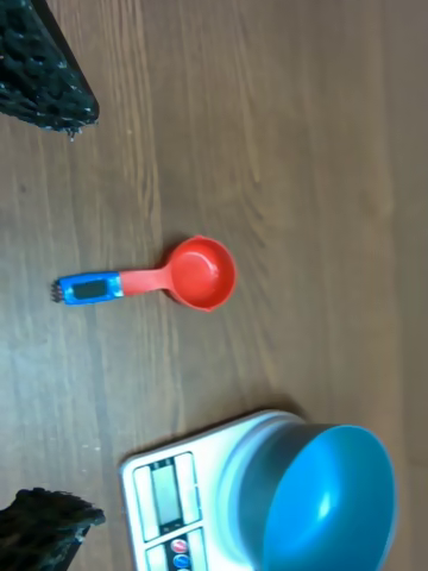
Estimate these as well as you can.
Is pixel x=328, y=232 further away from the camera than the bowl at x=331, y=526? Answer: Yes.
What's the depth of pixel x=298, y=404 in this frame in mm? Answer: 437
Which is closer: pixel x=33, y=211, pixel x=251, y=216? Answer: pixel x=33, y=211
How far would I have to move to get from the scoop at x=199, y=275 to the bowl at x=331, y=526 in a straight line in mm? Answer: 291
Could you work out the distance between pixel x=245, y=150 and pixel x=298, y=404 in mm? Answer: 287
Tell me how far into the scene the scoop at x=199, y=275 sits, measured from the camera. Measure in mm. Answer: 366
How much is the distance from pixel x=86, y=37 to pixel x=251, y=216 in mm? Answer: 212
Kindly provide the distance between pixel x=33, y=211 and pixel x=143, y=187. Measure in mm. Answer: 95
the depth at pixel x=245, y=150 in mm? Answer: 415
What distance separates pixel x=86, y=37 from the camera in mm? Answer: 331
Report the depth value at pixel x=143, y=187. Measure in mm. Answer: 350
